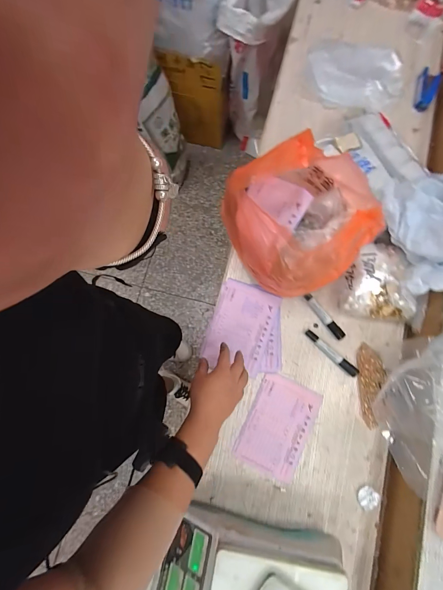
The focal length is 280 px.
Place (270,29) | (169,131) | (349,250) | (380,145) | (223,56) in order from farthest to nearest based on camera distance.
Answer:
(169,131) > (223,56) > (270,29) > (380,145) > (349,250)

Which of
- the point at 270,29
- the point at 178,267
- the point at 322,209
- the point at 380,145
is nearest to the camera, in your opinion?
the point at 322,209

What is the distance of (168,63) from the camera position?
1134 mm

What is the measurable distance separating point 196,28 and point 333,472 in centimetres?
142.2

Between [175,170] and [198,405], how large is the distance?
1.250 metres

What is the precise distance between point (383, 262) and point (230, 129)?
134.1 cm

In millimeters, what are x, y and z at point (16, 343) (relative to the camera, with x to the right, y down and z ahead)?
(-370, 87, 508)

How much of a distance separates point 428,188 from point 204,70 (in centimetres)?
101.2

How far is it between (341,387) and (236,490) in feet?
1.003

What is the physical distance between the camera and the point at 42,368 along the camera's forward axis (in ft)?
1.716

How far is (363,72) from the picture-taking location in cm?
77.6

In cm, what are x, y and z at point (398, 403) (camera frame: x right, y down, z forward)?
(35.9, 22.0, 57.1)

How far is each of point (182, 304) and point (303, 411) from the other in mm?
918

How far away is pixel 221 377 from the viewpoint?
1.578 feet

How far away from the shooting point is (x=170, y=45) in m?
1.063

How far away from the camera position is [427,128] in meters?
0.742

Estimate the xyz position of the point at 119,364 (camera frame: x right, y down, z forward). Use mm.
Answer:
(-206, 140, 566)

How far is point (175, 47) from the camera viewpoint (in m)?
1.070

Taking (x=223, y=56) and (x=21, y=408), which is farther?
(x=223, y=56)

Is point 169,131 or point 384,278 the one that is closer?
point 384,278

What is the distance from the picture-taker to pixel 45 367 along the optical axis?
0.525 meters

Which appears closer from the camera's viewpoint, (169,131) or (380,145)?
(380,145)

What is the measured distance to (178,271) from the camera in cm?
144.3
